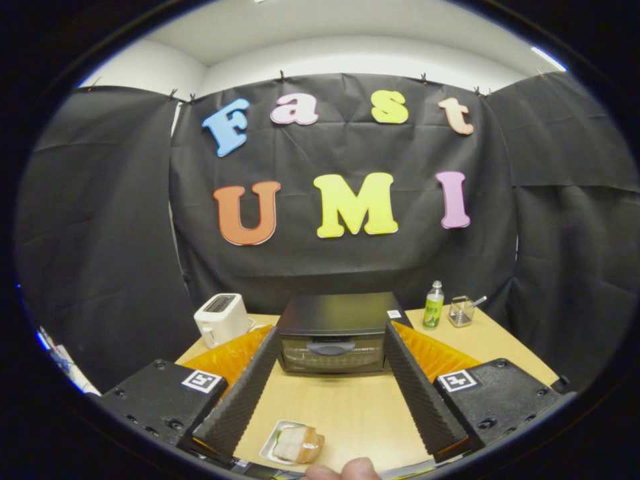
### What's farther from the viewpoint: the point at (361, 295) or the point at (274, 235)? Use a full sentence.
Between the point at (361, 295) and the point at (274, 235), the one lying at greater depth is the point at (274, 235).

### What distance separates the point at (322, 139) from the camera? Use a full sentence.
The distance between the lens and the point at (322, 139) is 86.8 cm.

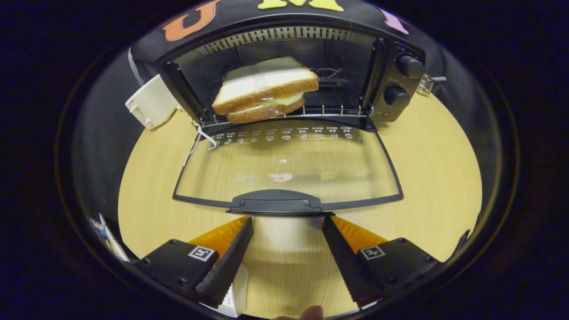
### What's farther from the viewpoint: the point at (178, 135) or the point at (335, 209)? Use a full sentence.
Between the point at (178, 135) and the point at (335, 209), the one lying at greater depth is the point at (178, 135).

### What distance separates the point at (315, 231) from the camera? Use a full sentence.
The distance between the lens and the point at (315, 231) is 14.4 cm.

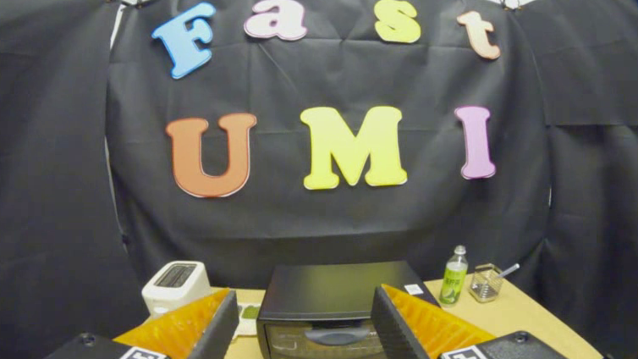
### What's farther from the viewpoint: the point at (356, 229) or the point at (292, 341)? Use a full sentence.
Between the point at (356, 229) and the point at (292, 341), the one lying at greater depth is the point at (356, 229).

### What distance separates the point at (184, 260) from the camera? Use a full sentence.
The distance between the lens and the point at (184, 260) is 89.4 cm.

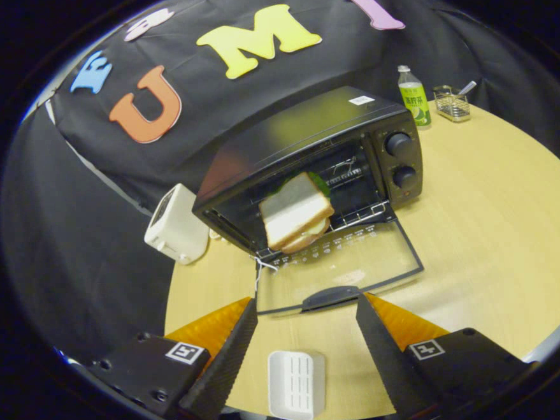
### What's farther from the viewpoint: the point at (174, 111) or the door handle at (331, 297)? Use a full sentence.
Between the point at (174, 111) and the door handle at (331, 297), the one lying at greater depth is the point at (174, 111).

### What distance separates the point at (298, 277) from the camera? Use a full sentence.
The distance between the lens and the point at (298, 277) is 31.7 cm.

